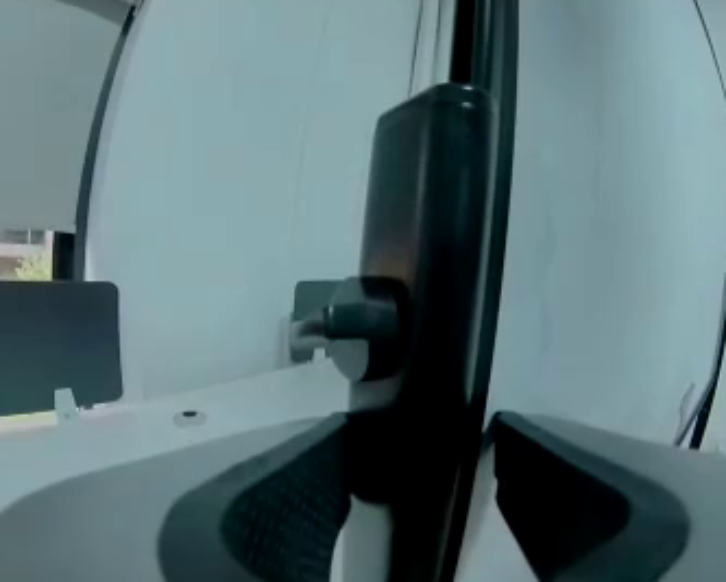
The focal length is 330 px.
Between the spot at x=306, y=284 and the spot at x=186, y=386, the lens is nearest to the spot at x=186, y=386.
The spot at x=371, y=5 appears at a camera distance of 40.2 inches.
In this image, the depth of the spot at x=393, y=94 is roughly 48.5 inches.
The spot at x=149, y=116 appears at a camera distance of 24.1 inches.
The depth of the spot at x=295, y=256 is 39.1 inches.
